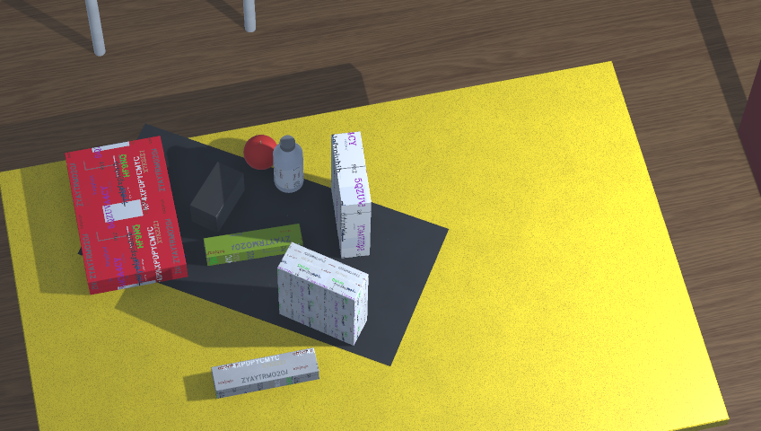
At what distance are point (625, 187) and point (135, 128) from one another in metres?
1.484

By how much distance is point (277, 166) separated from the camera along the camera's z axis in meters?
4.142

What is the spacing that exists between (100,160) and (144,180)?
0.101 m

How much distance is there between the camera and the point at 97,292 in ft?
13.436

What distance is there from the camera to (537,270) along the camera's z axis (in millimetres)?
4144

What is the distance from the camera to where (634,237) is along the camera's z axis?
418.4 centimetres

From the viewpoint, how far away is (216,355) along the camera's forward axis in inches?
159.25

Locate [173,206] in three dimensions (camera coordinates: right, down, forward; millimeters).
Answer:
(-399, -16, 4136)

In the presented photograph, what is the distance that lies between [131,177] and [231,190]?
0.657 feet

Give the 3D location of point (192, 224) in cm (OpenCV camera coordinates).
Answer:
(-36.6, 1.7, 417.9)

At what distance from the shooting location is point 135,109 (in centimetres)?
526.8

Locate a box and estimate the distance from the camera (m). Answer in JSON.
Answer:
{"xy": [322, 294], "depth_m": 3.928}

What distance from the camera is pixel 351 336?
4.026m

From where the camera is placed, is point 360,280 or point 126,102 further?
point 126,102

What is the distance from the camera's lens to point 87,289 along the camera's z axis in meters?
4.107

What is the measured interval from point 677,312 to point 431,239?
0.493m

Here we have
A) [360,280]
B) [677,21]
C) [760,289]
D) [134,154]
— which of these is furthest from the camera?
[677,21]

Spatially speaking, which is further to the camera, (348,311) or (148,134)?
(148,134)
